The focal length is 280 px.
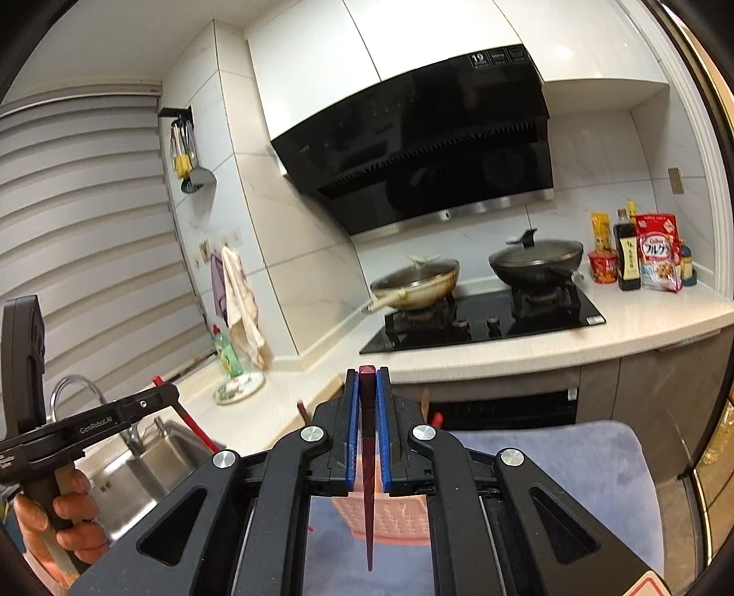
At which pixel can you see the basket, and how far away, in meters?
(395, 518), 0.292 meters

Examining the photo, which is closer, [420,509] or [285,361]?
[420,509]

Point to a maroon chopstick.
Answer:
[367, 482]

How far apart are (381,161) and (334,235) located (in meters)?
0.435

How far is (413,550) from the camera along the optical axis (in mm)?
297

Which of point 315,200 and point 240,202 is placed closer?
point 240,202

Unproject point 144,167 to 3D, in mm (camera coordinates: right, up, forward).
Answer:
(-966, 605, 820)

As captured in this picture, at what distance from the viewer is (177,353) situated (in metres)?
0.937

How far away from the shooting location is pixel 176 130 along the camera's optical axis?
71.8 centimetres

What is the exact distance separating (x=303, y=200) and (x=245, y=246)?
33.0cm

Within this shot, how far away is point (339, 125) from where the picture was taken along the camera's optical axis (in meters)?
0.763

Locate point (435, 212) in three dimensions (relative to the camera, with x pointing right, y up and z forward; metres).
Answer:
(0.263, 0.380, 1.059)

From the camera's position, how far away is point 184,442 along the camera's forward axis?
0.672m

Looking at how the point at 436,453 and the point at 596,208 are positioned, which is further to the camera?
the point at 596,208

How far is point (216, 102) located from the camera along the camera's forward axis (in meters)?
0.698

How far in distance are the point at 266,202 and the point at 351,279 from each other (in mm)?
533

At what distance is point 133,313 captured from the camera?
0.787 m

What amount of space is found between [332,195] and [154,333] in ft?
2.938

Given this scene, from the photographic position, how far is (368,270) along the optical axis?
4.452 feet
